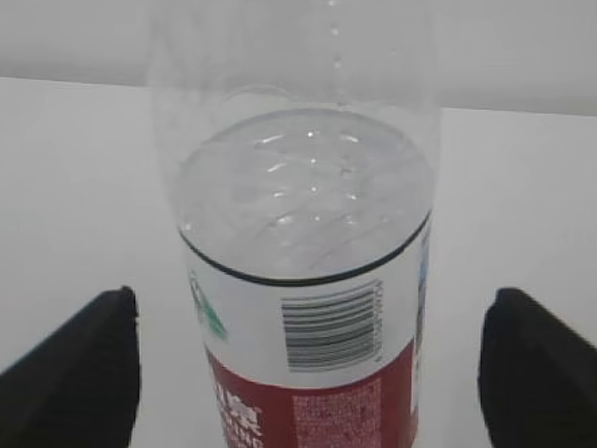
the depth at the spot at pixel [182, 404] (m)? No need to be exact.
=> About 0.26 meters.
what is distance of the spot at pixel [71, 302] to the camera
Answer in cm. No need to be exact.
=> About 31 centimeters.
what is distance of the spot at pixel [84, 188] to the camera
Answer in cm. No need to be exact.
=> About 37 centimeters.
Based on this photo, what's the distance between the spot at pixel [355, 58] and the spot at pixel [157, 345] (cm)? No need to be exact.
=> About 23 centimeters.
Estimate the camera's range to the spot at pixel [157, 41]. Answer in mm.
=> About 447 millimeters.
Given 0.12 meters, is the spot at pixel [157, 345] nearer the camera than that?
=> No.
